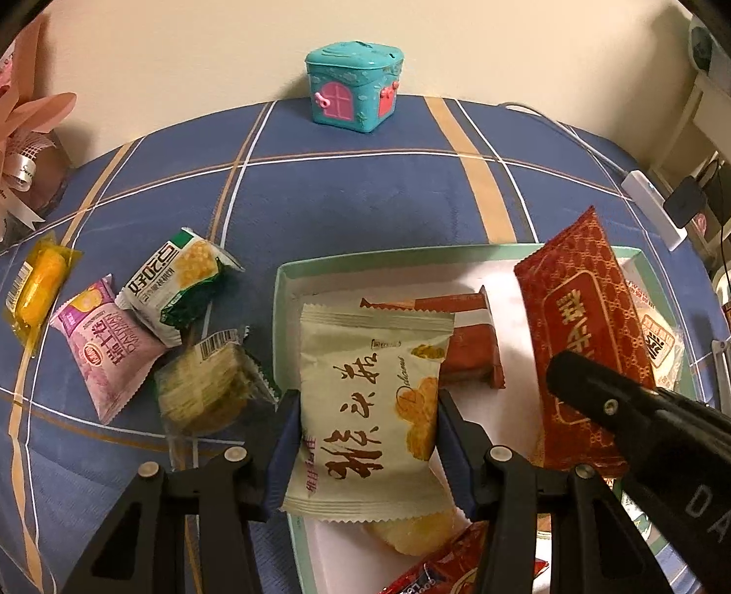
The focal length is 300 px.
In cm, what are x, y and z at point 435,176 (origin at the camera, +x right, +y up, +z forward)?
(5.7, 10.1, 23.2)

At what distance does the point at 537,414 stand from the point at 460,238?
12.6cm

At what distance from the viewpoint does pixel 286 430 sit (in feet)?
0.29

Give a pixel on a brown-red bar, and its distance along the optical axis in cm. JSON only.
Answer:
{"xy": [469, 346], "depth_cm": 13.6}

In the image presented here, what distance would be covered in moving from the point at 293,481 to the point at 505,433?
0.11 m

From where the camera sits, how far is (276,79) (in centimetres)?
29.5

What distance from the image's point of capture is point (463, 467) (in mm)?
72

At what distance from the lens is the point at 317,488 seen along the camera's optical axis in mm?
92

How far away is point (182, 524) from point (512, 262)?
210 millimetres

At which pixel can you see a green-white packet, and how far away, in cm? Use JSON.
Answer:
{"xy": [175, 283], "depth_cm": 15.1}

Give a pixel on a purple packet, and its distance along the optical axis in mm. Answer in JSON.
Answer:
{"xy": [106, 351], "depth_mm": 125}

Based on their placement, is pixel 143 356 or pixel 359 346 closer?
pixel 359 346

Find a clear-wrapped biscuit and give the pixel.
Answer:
(204,390)

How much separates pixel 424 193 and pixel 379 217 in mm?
45

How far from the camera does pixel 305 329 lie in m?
0.12

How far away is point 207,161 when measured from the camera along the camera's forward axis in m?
0.25

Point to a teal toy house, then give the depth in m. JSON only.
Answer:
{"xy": [351, 91], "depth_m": 0.231}

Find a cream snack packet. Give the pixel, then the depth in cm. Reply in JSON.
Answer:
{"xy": [371, 400], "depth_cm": 10.2}

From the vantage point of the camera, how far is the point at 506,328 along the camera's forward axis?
0.553 feet

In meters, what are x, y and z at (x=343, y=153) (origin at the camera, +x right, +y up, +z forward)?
(-0.019, 0.128, 0.246)

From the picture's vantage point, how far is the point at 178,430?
0.11 meters

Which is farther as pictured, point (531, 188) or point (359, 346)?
point (531, 188)
